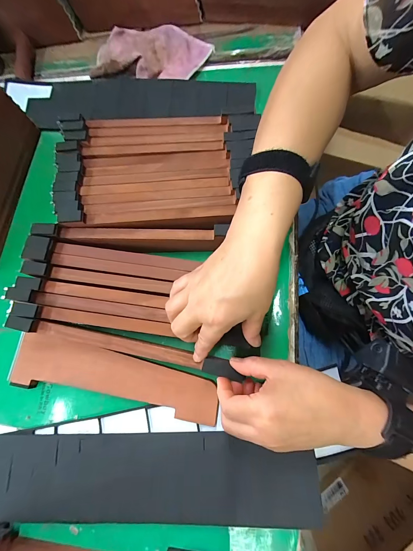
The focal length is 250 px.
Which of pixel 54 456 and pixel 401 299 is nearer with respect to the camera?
pixel 401 299

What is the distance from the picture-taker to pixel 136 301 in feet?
1.070

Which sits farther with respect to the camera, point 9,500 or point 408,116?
point 408,116

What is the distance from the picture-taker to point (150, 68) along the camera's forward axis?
461 millimetres

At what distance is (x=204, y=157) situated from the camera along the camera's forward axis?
0.375 m

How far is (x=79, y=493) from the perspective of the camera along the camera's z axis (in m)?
0.312

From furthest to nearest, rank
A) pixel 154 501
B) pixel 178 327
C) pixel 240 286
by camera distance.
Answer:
pixel 154 501 → pixel 178 327 → pixel 240 286

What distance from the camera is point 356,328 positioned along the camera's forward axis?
36.4 cm

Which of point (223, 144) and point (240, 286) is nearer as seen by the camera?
point (240, 286)

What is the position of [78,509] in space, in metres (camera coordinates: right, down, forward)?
(-0.156, 0.284, 0.309)

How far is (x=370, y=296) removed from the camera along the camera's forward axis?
0.324 metres

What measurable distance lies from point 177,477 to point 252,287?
25.0 cm

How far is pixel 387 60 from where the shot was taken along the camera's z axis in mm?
213

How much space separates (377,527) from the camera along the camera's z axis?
1.797ft

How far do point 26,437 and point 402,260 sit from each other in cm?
51.8

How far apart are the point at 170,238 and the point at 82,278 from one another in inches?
5.05

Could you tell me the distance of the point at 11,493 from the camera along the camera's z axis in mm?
325

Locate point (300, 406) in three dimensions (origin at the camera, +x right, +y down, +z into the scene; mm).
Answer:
(82, 113, 220)

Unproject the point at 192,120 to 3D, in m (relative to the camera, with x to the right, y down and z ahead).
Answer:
(-0.021, -0.238, 0.388)

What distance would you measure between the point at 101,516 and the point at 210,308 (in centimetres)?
30.0

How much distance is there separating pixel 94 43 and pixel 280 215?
593mm

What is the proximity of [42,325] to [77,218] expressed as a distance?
146mm

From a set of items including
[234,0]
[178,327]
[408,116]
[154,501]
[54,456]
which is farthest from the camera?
[408,116]
